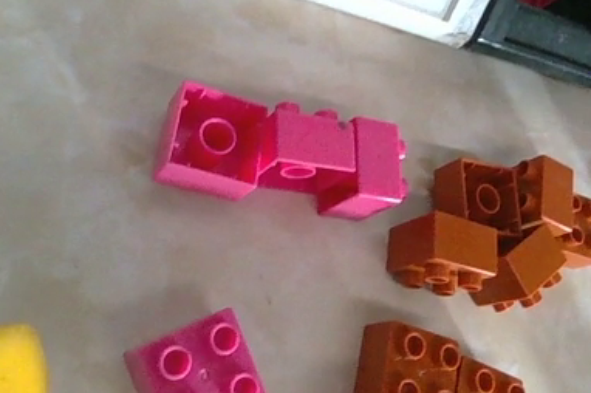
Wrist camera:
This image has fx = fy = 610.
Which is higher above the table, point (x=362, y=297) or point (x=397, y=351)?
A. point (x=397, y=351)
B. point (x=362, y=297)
A
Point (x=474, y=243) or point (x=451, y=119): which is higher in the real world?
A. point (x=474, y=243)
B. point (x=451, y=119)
A
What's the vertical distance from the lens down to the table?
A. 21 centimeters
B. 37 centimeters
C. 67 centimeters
A
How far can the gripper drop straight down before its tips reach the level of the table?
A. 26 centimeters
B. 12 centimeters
B
